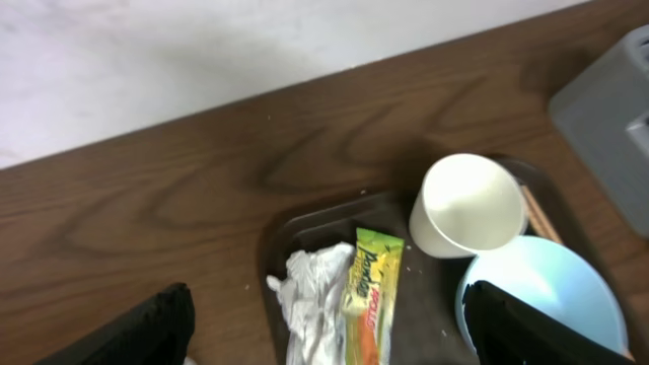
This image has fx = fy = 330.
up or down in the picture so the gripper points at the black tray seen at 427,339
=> down
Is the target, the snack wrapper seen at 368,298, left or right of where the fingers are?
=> right
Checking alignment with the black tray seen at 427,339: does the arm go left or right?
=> right
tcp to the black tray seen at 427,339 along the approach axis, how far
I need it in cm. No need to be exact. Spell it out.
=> thirteen centimetres
